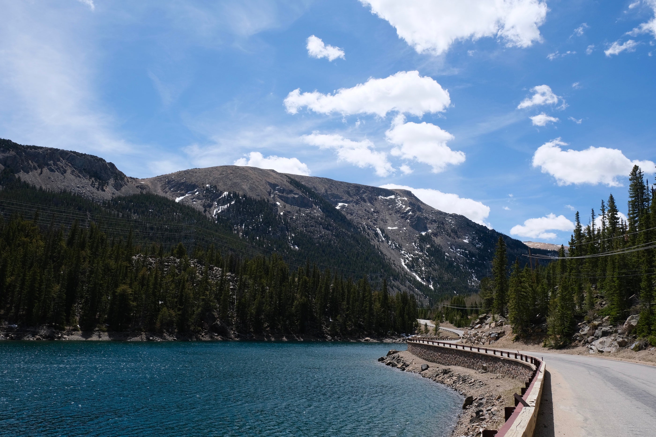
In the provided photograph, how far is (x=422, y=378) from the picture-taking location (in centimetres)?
5478

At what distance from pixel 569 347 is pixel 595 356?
10.3 m

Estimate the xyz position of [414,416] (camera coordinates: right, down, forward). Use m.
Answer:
(7.12, 16.30, 31.59)

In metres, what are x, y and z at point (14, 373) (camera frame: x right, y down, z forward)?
(-35.72, 17.63, 43.84)

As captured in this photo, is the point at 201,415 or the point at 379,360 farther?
the point at 379,360

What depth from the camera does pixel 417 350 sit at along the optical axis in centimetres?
7419

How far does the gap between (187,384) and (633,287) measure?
66.9 metres

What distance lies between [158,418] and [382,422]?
17.2 m

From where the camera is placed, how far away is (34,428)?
25.3 m

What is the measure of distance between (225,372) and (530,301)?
2293 inches

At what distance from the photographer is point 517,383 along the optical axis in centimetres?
3641

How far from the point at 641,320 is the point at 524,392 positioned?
4519 centimetres

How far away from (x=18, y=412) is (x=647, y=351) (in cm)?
6351

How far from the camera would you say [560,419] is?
1611 centimetres

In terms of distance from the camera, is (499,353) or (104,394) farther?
(499,353)

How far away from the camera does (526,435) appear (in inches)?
398

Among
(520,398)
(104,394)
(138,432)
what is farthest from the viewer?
(104,394)

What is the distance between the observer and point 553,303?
68312 millimetres

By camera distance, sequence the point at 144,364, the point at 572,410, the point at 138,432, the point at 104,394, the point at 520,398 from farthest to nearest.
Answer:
the point at 144,364, the point at 104,394, the point at 138,432, the point at 572,410, the point at 520,398

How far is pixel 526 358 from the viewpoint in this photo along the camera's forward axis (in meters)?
38.7

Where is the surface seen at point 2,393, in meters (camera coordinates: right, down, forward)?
(-28.85, 15.54, 34.16)

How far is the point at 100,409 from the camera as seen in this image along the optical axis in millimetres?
30938

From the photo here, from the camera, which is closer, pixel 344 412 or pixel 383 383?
pixel 344 412
